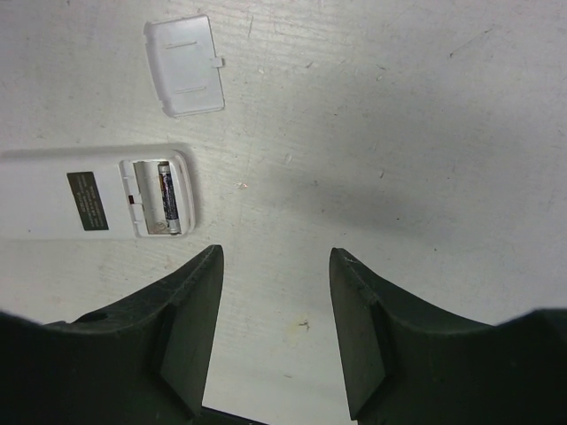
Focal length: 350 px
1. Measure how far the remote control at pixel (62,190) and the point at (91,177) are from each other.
0.9 in
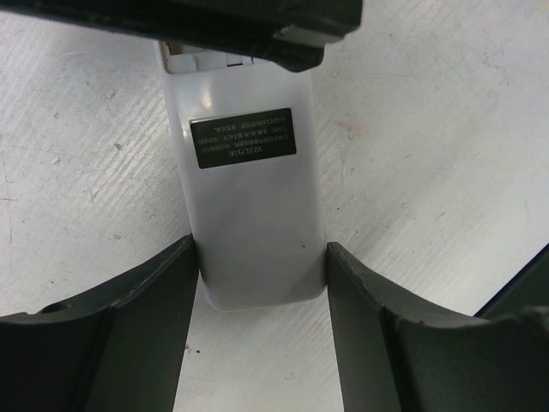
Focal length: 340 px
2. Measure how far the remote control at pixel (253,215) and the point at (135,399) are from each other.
2.8 in
